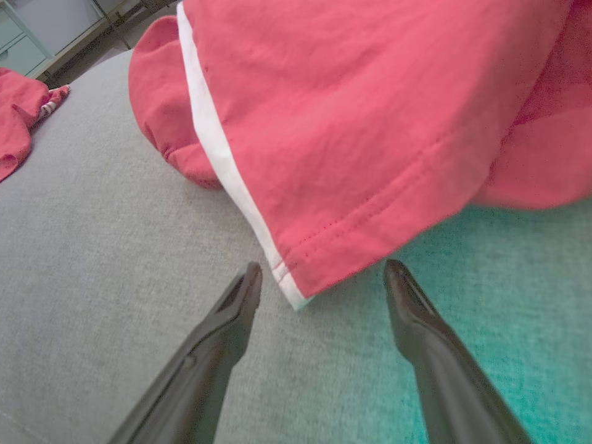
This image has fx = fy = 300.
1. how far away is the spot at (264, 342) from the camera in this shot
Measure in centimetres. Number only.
12.0
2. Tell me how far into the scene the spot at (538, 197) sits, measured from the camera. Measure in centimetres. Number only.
9.1
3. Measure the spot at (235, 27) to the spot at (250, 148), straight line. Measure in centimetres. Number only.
5.9
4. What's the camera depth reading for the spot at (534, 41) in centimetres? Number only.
9.3
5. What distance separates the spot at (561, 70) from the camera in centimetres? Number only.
9.9
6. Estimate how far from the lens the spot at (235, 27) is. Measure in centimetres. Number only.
14.0
